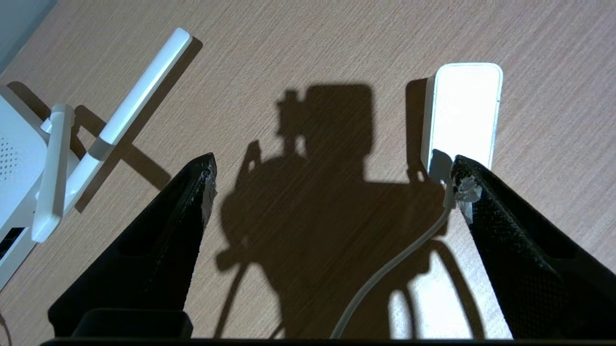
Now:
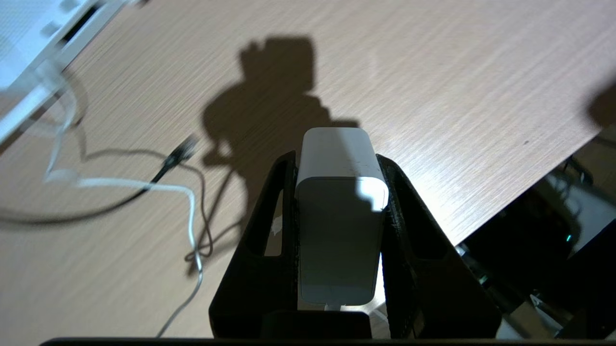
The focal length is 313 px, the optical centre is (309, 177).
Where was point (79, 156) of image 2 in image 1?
out of view
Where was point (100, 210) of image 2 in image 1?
out of view
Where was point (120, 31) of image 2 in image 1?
[38, 264]
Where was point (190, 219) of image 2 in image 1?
out of view
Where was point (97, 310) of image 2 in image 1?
out of view
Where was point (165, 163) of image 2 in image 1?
out of view
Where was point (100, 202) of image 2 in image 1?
out of view
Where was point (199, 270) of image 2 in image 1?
out of view
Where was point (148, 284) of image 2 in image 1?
out of view
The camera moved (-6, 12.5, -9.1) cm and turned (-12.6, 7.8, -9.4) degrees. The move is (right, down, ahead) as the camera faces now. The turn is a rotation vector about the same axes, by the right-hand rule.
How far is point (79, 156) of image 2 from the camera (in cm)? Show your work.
In image 1: out of view, so can't triangulate
Estimated depth ~ 32.1 cm
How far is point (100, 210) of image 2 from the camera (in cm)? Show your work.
In image 1: out of view, so can't triangulate
Estimated depth ~ 31.8 cm
